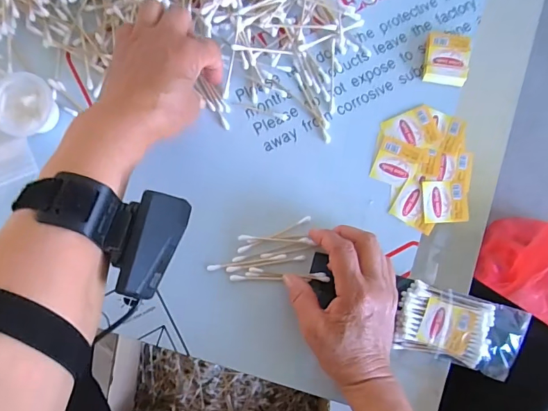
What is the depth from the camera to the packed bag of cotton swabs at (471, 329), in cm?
38.2
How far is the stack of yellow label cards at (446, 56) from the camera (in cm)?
41.2
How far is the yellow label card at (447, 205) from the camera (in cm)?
39.9
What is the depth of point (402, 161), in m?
0.40
